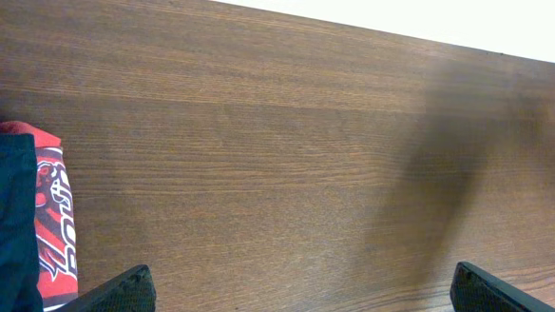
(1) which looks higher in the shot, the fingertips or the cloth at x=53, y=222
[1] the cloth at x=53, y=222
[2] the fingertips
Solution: 1
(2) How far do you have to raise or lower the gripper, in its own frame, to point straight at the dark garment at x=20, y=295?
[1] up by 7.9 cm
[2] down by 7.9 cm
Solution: 2
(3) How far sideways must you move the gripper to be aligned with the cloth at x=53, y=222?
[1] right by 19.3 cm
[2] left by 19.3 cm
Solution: 2
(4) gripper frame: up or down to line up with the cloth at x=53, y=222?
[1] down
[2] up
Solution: 1
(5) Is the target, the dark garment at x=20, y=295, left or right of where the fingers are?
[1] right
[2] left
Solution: 2
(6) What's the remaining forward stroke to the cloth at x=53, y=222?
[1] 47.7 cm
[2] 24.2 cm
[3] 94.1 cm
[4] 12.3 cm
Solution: 4
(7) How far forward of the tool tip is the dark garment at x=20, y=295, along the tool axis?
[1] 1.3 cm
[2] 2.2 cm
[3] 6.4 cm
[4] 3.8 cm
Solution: 3
